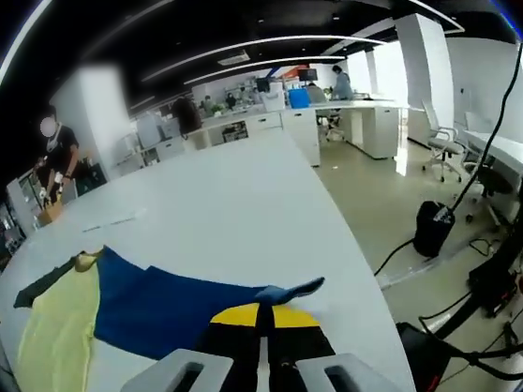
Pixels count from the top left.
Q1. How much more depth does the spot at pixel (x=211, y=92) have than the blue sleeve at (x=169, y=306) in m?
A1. About 5.34 m

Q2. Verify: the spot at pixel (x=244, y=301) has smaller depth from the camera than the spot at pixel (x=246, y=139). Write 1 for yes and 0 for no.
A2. 1

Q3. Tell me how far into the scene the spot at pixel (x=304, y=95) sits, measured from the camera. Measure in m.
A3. About 2.17 m

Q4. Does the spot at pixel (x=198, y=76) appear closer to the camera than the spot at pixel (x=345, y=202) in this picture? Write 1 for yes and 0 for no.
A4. 0

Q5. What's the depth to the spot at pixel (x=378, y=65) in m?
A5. About 3.33 m

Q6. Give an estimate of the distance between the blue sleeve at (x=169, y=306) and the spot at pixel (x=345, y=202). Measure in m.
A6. About 1.67 m

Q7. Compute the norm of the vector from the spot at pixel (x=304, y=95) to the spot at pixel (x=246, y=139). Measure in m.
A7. About 1.69 m

